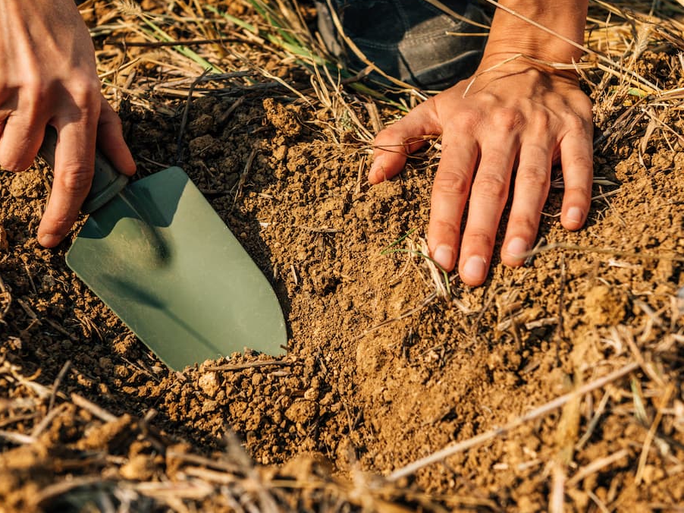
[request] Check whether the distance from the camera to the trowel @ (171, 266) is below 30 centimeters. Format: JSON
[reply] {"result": false}
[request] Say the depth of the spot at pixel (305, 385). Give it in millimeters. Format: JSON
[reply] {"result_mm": 570}
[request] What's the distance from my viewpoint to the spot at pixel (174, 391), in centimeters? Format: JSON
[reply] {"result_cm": 56.7}
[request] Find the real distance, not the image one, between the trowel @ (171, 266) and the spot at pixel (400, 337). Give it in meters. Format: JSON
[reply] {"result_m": 0.151}
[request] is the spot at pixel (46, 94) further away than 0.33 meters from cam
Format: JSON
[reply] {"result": true}
